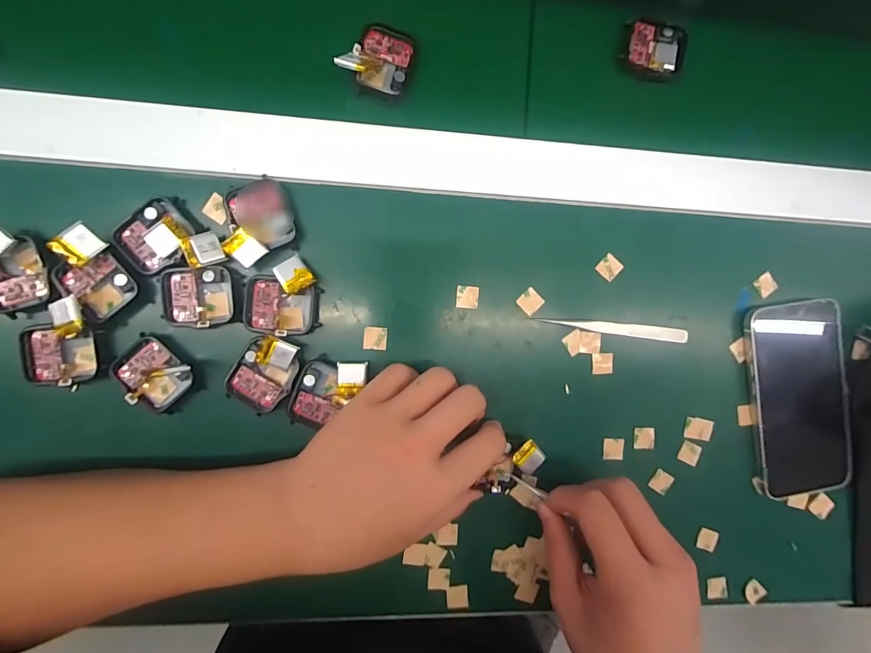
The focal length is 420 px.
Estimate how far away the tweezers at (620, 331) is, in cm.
30.0
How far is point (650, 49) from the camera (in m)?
0.288
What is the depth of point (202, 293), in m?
0.260
